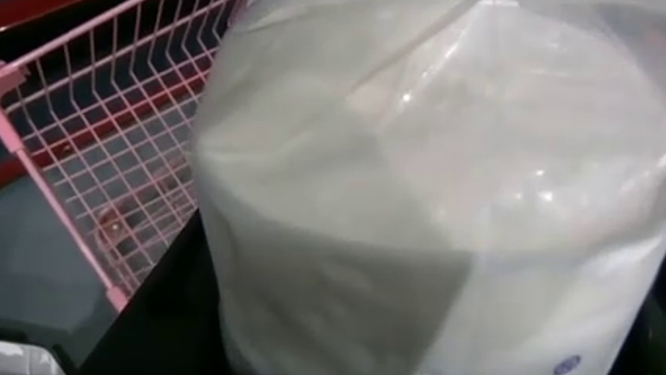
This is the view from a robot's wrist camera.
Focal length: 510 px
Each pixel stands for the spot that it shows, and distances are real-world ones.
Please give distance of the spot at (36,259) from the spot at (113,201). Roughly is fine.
around 7 inches

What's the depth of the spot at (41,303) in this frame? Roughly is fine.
around 44 inches

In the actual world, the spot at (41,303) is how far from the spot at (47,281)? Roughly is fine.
around 2 inches

